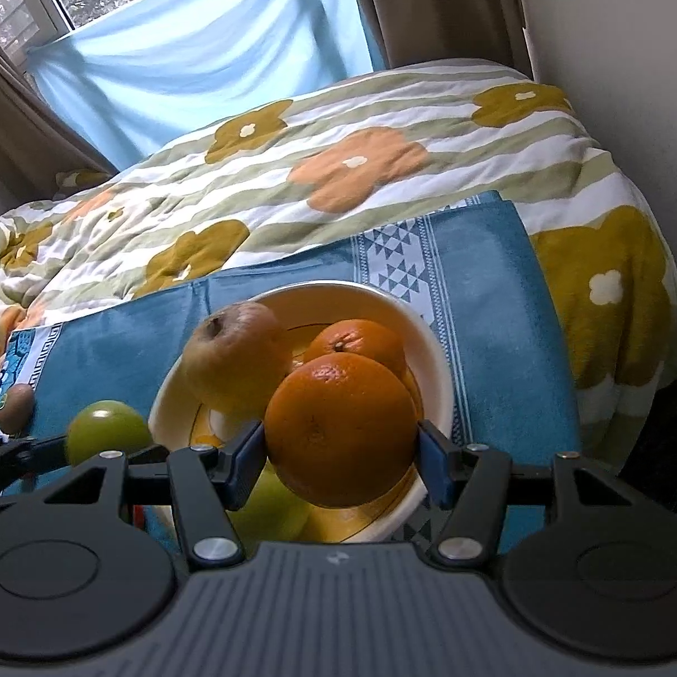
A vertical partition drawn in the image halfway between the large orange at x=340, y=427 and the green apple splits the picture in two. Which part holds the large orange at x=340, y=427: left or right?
right

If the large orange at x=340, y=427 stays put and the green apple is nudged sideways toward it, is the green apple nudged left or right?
right

